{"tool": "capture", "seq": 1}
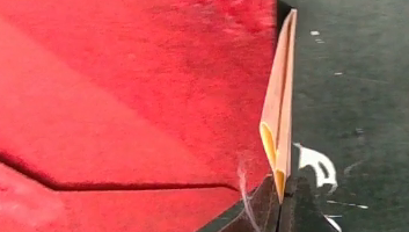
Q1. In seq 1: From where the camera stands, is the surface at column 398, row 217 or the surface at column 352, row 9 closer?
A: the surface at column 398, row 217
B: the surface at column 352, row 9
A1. B: the surface at column 352, row 9

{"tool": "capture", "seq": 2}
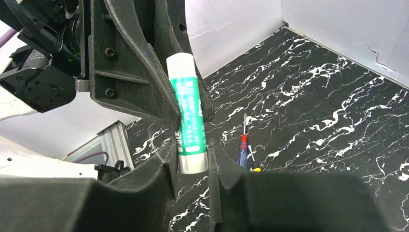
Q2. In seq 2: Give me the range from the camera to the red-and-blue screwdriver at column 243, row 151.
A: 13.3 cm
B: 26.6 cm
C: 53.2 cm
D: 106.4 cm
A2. C: 53.2 cm

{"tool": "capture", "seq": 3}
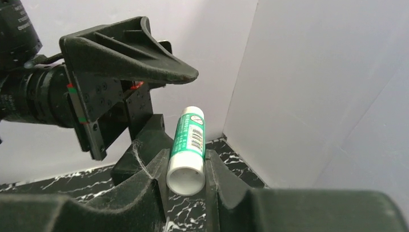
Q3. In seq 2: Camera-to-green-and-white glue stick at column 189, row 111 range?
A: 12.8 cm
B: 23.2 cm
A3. A: 12.8 cm

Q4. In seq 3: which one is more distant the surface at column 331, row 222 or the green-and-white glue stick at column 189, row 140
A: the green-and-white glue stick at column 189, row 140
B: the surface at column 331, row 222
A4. A: the green-and-white glue stick at column 189, row 140

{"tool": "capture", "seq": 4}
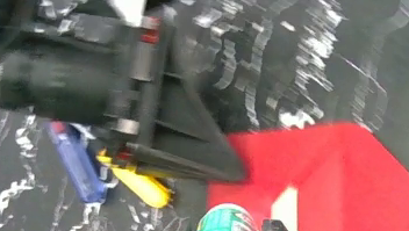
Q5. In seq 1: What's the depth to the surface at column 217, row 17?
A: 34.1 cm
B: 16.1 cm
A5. B: 16.1 cm

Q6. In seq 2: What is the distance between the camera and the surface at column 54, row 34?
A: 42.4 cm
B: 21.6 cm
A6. B: 21.6 cm

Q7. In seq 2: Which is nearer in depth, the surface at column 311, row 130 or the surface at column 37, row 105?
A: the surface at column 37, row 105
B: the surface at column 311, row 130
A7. A: the surface at column 37, row 105

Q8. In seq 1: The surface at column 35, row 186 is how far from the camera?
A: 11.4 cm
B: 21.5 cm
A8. B: 21.5 cm

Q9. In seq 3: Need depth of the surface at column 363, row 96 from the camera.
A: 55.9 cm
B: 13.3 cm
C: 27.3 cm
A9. A: 55.9 cm

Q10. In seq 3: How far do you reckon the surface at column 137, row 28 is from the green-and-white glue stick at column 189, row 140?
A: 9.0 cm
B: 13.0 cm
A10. B: 13.0 cm

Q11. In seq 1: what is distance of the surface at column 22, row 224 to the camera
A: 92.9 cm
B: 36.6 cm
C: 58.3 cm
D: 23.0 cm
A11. D: 23.0 cm

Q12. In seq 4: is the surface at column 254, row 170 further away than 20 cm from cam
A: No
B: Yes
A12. B: Yes

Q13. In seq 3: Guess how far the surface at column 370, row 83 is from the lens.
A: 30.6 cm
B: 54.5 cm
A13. B: 54.5 cm

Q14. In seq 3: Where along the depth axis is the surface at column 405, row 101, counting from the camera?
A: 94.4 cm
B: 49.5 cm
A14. B: 49.5 cm

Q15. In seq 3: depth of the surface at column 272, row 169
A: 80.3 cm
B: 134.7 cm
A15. A: 80.3 cm

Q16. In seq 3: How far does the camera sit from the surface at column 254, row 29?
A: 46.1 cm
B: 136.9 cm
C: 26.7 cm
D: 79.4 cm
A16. D: 79.4 cm

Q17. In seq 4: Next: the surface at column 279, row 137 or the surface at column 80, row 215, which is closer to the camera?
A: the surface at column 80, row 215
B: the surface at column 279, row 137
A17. B: the surface at column 279, row 137

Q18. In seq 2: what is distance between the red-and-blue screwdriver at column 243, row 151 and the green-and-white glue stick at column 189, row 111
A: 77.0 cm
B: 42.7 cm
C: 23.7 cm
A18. B: 42.7 cm

